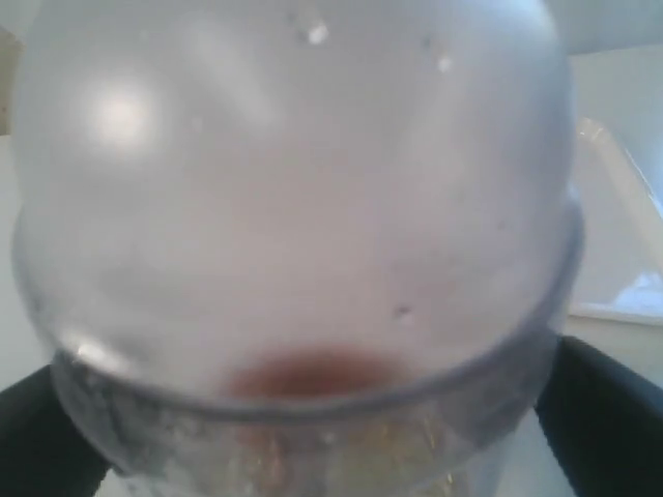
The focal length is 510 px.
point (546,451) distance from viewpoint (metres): 0.201
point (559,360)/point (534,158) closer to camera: point (559,360)
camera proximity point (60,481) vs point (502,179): point (60,481)
